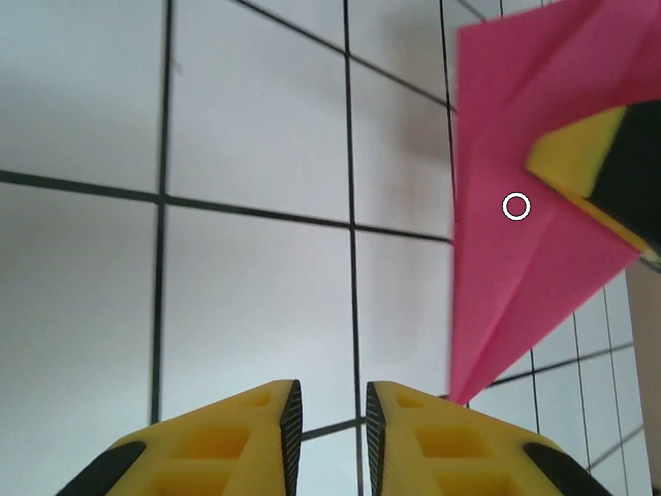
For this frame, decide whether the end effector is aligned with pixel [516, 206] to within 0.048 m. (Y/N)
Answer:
N
